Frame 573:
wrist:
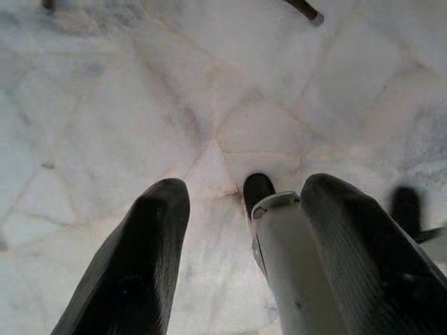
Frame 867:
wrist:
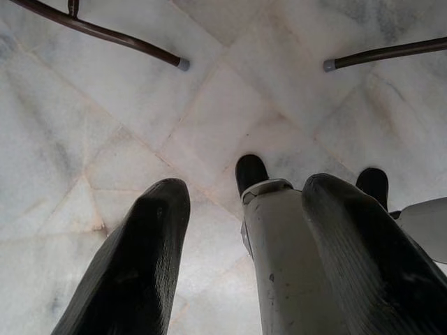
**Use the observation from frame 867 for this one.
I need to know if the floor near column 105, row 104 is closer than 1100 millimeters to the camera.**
yes

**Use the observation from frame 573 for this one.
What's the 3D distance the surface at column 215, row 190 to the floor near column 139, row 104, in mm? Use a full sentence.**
The estimated distance from the floor near column 139, row 104 to the surface at column 215, row 190 is 268 millimeters.

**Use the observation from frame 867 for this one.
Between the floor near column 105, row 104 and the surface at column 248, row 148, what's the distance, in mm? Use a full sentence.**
The segment joining the floor near column 105, row 104 and the surface at column 248, row 148 has a length of 345 millimeters.

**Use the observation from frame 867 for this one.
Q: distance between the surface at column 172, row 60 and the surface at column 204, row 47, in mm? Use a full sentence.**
The Euclidean distance from the surface at column 172, row 60 to the surface at column 204, row 47 measures 85 millimeters.

